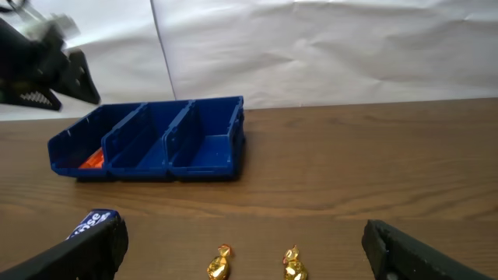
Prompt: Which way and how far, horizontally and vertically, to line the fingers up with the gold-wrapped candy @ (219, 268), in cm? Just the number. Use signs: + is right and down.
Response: [-3.1, +16.0]

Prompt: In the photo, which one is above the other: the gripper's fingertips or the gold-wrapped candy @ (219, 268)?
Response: the gripper's fingertips

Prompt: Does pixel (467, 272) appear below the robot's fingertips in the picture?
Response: yes

